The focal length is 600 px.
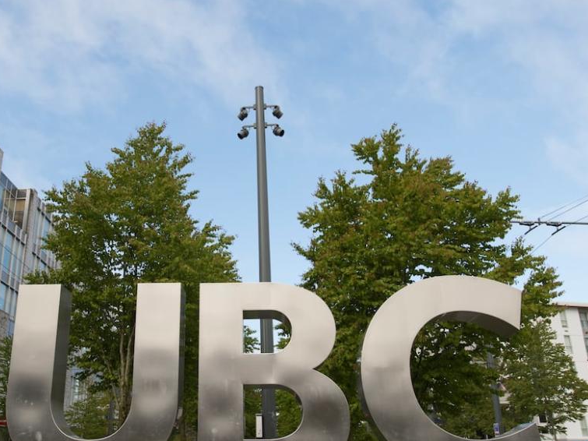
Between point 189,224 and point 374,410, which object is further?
point 189,224

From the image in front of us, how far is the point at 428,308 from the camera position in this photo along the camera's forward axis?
9.91 metres

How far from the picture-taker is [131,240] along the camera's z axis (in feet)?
52.2

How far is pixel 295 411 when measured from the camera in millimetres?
24924

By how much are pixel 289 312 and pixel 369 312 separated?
524 cm

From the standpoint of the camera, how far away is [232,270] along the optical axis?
20.8 m

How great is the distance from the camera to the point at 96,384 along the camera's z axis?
1895 centimetres

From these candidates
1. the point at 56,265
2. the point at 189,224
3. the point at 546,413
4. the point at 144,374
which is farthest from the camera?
the point at 56,265

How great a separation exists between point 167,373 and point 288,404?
621 inches

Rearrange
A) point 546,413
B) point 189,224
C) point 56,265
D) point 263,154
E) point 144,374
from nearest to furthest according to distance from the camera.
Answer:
point 144,374 → point 263,154 → point 189,224 → point 546,413 → point 56,265

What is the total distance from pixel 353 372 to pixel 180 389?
640 cm

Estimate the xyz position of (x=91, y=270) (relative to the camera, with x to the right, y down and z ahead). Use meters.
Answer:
(-5.64, 1.40, 16.32)

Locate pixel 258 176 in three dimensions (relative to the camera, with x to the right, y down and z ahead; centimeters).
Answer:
(-76, -93, 1283)

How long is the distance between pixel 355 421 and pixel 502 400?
47.5 metres

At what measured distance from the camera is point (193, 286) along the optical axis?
16.3m

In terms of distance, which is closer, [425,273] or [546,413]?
[425,273]

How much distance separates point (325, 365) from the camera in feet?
47.0

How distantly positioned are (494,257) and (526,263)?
0.72 metres

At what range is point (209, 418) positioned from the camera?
921 centimetres

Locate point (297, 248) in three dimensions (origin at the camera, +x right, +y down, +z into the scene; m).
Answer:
(0.07, 0.78, 16.55)

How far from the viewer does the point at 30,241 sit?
5290 cm

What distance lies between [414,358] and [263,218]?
16.4 feet

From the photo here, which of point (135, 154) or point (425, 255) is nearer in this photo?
point (425, 255)
